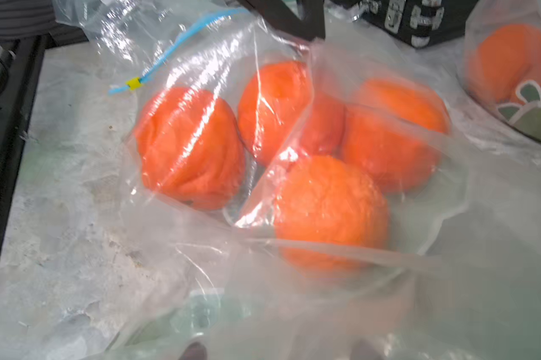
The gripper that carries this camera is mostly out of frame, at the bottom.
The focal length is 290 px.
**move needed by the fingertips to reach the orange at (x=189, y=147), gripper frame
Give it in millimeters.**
left: 51 millimetres / up: 35 millimetres / forward: 101 millimetres

